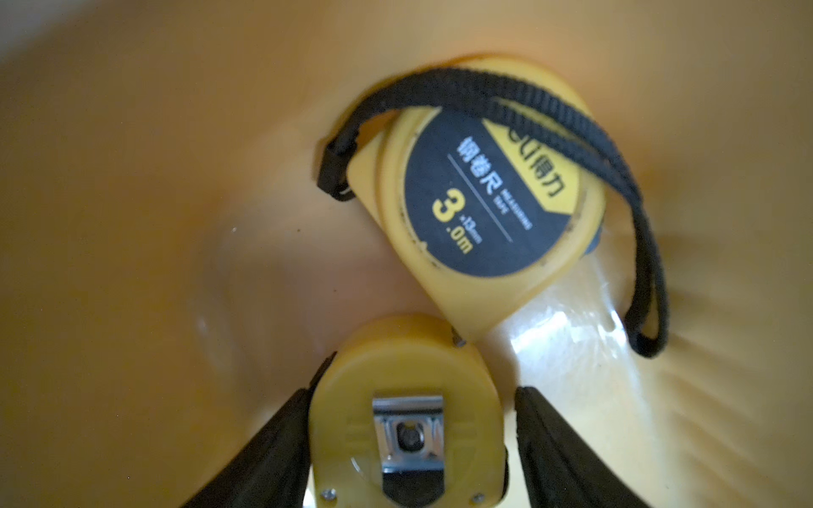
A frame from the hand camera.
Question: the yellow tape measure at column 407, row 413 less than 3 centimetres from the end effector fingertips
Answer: Yes.

